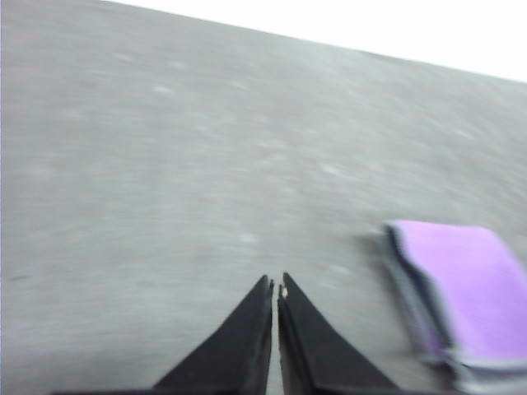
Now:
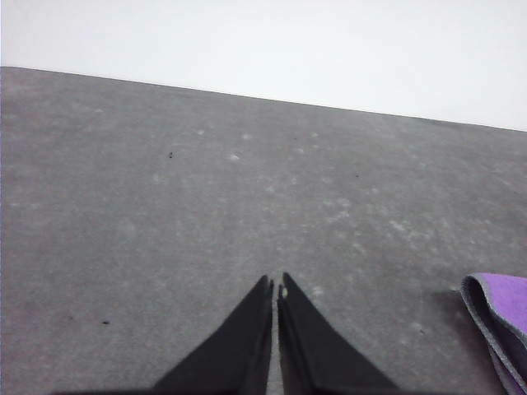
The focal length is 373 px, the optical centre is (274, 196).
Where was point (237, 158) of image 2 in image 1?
[165, 90]
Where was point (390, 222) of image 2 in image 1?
[323, 165]
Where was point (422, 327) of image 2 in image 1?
[344, 270]
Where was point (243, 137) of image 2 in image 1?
[172, 65]
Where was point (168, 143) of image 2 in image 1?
[84, 69]
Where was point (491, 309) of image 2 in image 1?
[406, 254]
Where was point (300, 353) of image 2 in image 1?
on the gripper
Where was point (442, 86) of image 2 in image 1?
[386, 17]
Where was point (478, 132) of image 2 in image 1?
[416, 69]
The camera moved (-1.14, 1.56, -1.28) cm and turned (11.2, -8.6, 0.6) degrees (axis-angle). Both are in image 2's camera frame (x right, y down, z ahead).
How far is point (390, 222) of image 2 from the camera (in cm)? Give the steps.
Match in image 1: (323, 165)
Lens distortion: small
Without the rotation = (323, 165) rotated by (-11.2, 8.6, -0.6) degrees = (382, 238)
Shift in y = 238 - 222 = 16 px
Pixels from centre = 238 - 196 = 42 px
Depth = (focal length · move down - pixels from centre · move ahead) / shift = (373 · 1.56 - 42 · (-1.28)) / 16 = (581.88 - (-53.76)) / 16 = 635.64 / 16 = 39.7 cm
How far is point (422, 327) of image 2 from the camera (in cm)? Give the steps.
Match in image 1: (344, 270)
Lens distortion: small
Without the rotation = (344, 270) rotated by (-11.2, 8.6, -0.6) degrees = (412, 354)
Shift in y = 354 - 327 = 27 px
Pixels from centre = 354 - 196 = 158 px
Depth = (focal length · move down - pixels from centre · move ahead) / shift = (373 · 1.56 - 158 · (-1.28)) / 27 = (581.88 - (-202.24)) / 27 = 784.12 / 27 = 29.0 cm
